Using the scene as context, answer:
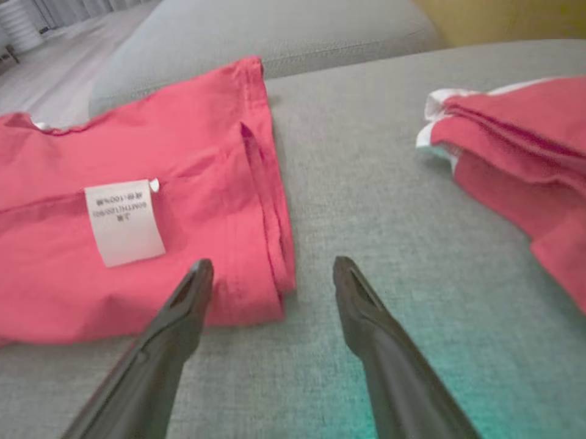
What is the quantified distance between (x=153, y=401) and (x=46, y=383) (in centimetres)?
7.9

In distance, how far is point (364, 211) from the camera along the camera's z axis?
0.139 m

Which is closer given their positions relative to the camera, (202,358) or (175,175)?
(202,358)

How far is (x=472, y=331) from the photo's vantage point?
10.0 centimetres

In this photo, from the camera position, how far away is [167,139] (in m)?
0.202

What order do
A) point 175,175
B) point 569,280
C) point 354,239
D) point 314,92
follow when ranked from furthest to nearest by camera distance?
point 314,92 → point 175,175 → point 354,239 → point 569,280

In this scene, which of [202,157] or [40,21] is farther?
[40,21]

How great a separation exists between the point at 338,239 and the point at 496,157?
2.64 inches

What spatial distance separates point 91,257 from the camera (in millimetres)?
126

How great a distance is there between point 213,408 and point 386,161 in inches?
5.39

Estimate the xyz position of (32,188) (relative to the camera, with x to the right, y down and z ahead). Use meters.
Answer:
(-0.160, -0.020, 0.171)

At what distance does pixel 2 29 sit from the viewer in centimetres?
203.5

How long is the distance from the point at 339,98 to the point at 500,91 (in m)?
0.096

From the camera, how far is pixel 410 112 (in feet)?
0.639

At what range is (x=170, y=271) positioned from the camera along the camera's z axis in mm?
116

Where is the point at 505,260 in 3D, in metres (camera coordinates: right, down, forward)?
(0.079, 0.015, 0.116)

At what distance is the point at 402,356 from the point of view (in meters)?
0.068

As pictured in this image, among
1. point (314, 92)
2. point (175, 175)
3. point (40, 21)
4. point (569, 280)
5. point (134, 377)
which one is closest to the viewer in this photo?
point (134, 377)

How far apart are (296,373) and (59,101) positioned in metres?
1.861

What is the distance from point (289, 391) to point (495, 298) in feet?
0.254

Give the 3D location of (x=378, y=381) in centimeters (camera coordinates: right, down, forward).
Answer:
(2.0, 3.8, 6.8)

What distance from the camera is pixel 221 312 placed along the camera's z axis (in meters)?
0.103

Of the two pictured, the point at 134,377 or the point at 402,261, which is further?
the point at 402,261
